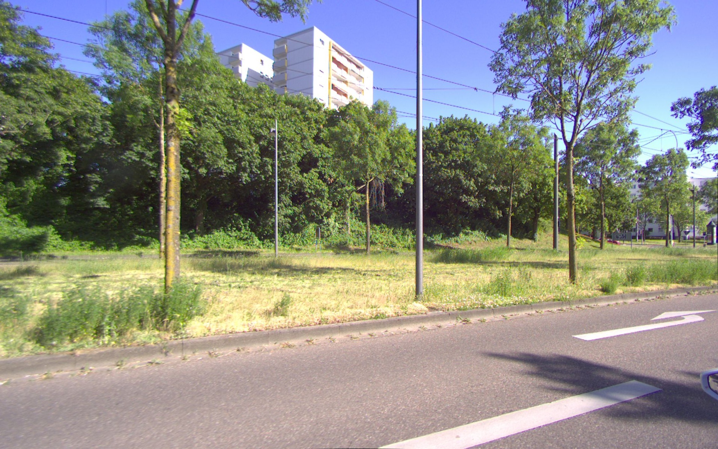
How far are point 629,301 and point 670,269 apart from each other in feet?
13.1

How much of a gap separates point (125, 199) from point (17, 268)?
19.7 m

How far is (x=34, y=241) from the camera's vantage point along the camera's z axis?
66.0 ft

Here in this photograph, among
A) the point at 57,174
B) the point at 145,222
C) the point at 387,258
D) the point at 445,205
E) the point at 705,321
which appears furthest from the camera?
the point at 445,205

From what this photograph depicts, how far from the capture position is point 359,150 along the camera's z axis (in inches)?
751

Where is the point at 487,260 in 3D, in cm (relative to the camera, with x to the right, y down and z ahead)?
(545, 139, 1590)

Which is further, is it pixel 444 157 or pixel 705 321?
pixel 444 157

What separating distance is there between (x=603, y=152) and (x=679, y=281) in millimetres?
19302

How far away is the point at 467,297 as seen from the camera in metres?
6.72

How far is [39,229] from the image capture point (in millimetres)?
20766

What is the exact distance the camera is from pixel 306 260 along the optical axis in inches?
557

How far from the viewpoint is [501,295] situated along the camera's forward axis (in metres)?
7.15

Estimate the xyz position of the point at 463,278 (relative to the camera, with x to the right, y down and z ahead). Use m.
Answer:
(2.61, 1.26, 9.43)

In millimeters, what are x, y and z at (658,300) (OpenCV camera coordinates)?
(6407, 1523, 7941)

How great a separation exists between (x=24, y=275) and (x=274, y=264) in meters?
6.38

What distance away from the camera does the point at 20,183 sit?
25.8 metres

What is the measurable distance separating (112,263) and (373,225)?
76.0 feet

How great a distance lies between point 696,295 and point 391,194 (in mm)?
31644

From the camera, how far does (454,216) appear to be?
37969 millimetres

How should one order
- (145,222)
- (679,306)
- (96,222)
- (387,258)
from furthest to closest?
(145,222), (96,222), (387,258), (679,306)

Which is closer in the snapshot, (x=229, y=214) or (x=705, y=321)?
(x=705, y=321)

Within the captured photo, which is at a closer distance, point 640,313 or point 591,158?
point 640,313

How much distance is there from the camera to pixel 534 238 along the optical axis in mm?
43656
